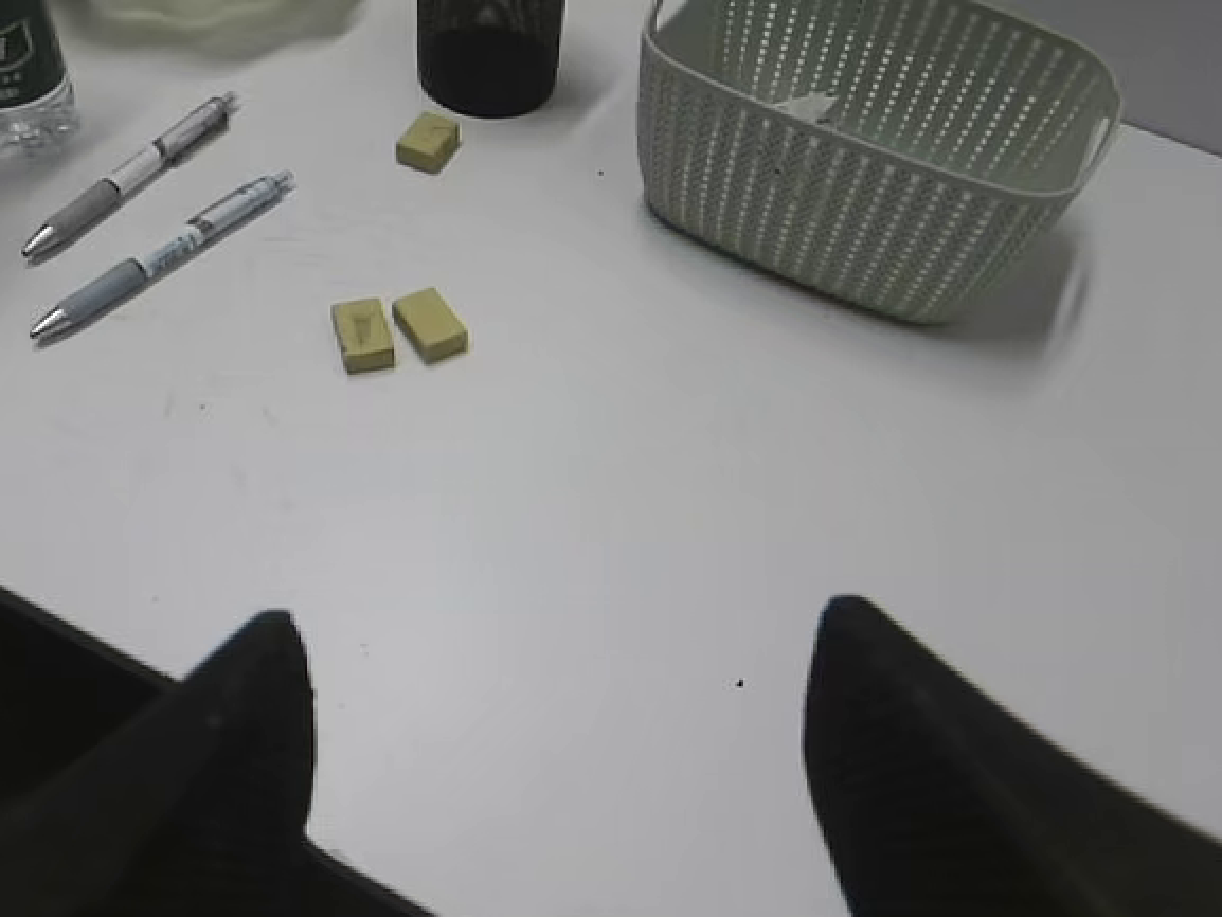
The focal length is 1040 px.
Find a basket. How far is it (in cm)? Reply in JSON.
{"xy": [875, 149], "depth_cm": 42.8}
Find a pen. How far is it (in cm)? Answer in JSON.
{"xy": [212, 115], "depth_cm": 53.4}
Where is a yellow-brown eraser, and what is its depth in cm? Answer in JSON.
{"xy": [424, 316], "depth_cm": 45.8}
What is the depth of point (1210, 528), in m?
0.443
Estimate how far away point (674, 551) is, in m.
0.408
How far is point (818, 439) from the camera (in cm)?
45.2
